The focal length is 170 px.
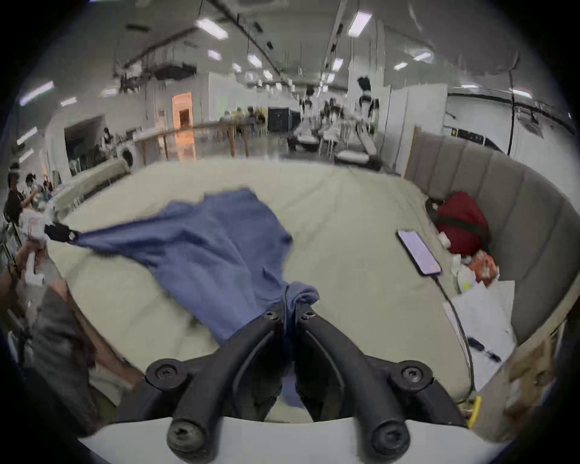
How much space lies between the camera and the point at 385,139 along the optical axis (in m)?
3.02

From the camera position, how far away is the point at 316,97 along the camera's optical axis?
2.97 metres

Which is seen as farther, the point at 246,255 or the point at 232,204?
the point at 232,204

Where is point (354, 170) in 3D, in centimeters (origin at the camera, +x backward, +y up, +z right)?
(-95.0, 37.4, 39.2)

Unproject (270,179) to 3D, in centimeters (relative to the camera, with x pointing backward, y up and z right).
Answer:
(-70.2, 22.2, -8.2)

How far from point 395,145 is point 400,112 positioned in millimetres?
682

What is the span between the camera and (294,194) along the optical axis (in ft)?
1.89

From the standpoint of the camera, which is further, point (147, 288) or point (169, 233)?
point (169, 233)

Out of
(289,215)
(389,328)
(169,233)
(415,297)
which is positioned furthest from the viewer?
(289,215)

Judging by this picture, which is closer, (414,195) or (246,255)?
(246,255)

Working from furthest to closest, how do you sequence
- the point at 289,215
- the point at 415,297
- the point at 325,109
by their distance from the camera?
the point at 325,109, the point at 289,215, the point at 415,297

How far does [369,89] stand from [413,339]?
2.75m

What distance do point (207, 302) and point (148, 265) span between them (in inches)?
7.20

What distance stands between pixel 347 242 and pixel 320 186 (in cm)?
35.5

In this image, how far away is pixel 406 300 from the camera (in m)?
0.25

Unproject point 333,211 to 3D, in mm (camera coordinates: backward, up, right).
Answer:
(-500, 63, 131)

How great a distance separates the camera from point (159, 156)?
7.387 ft

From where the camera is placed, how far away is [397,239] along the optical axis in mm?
403

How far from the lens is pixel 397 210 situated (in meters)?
0.54

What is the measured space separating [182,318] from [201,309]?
3.9cm

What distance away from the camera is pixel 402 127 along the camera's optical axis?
2.29 metres

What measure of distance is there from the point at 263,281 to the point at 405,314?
25.6 cm

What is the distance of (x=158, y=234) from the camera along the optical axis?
29.8cm
